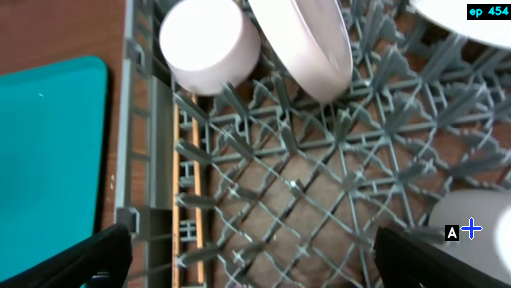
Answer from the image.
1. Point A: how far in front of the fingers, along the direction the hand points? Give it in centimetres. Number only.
6.9
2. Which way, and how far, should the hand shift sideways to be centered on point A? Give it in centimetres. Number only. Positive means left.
-15.4
